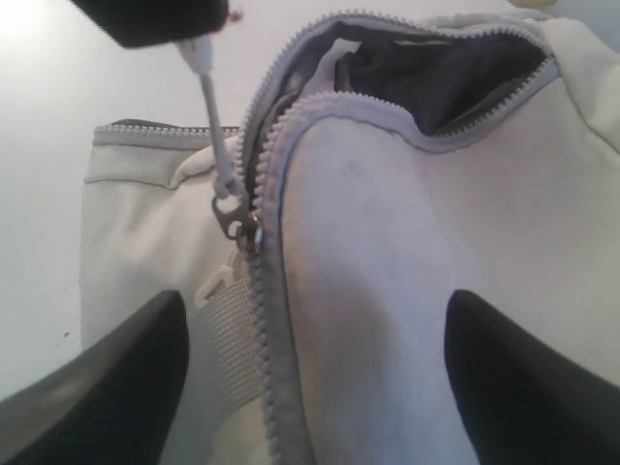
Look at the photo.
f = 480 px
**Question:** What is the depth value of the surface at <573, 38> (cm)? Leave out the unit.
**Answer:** 23.8

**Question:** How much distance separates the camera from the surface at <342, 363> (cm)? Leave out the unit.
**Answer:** 13.8

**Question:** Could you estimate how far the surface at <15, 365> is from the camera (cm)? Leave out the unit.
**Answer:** 25.2

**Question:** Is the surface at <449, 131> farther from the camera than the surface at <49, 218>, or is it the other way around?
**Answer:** surface at <49, 218>

